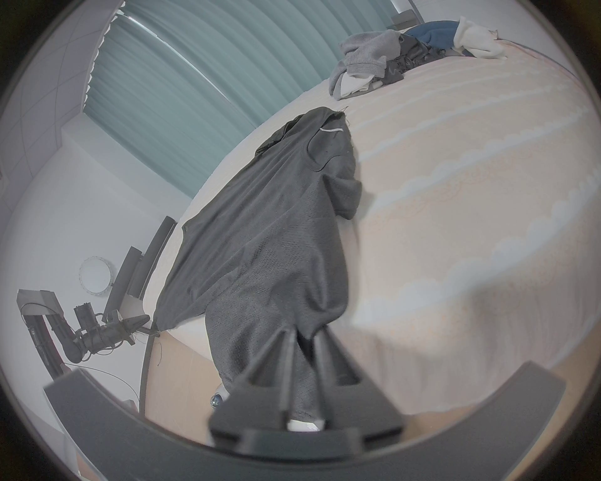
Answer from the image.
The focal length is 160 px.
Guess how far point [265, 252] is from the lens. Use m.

About 0.171 m.

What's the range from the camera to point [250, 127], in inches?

About 59.4 in.

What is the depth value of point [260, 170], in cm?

About 36.7 cm.

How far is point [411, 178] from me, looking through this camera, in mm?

About 110 mm.

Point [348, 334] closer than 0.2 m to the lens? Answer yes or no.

Yes.

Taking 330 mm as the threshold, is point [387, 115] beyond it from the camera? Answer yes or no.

No.

